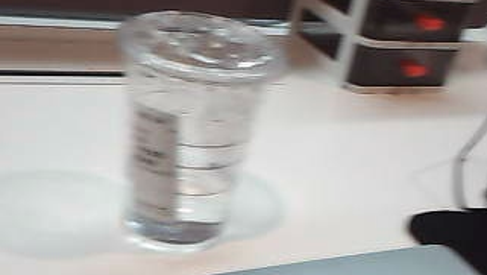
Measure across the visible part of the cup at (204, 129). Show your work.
True span ≈ 13.5 cm
Opposite edges: (201, 15), (207, 244)
Span in pixels = √((207 - 201)² + (244 - 15)²) = 229 px
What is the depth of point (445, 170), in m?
0.577
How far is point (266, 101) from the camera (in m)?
0.644
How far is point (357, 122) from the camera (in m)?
0.639
